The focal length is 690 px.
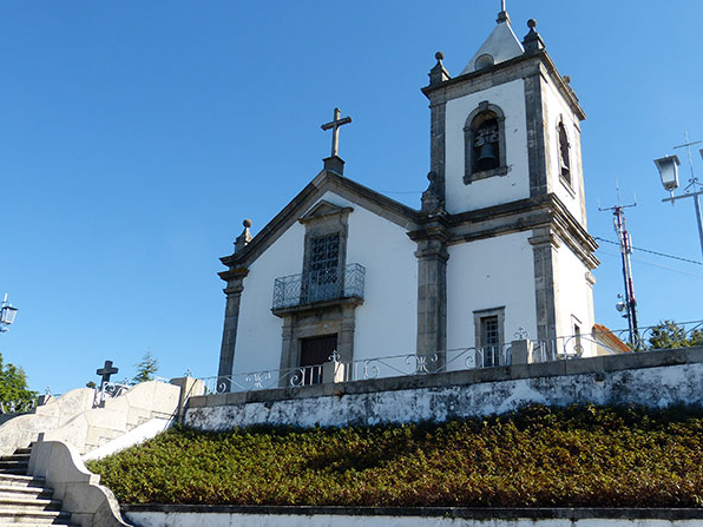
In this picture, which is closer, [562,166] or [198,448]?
[198,448]

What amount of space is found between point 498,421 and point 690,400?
9.74 feet

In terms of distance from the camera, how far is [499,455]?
9.77m

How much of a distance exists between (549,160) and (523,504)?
449 inches

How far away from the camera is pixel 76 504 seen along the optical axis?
1094 cm

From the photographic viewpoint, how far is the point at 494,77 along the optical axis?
62.2 ft

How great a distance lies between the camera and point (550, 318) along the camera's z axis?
15488mm

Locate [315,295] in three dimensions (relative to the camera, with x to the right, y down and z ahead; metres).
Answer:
(-0.96, 0.86, 18.72)

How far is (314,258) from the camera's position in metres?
19.5

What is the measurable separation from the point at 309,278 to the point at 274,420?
579 centimetres

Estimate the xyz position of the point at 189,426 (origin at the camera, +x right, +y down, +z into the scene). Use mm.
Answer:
(-3473, 3500, 15105)

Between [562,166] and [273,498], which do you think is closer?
[273,498]

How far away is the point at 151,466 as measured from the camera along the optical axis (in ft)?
40.5

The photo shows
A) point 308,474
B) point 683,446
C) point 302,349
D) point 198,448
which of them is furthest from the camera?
point 302,349

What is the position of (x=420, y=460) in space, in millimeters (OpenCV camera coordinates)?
(1036, 2946, 10268)

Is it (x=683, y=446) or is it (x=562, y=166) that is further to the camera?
(x=562, y=166)

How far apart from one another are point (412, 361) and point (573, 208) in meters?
6.72

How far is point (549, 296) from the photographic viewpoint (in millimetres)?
15653

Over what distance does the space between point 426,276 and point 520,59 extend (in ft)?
21.7

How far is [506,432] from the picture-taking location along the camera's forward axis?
420 inches

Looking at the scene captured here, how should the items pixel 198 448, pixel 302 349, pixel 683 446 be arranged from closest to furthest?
pixel 683 446 → pixel 198 448 → pixel 302 349

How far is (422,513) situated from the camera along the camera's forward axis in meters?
8.46

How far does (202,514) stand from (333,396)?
3.80 m
